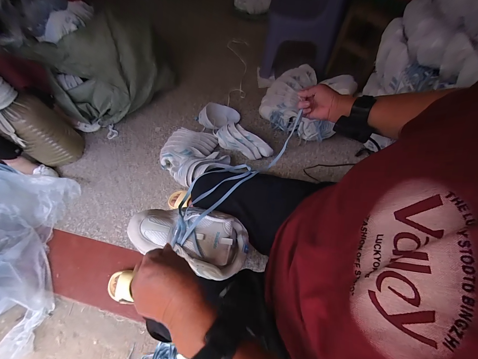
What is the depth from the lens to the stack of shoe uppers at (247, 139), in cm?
97.2
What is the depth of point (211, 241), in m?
0.371
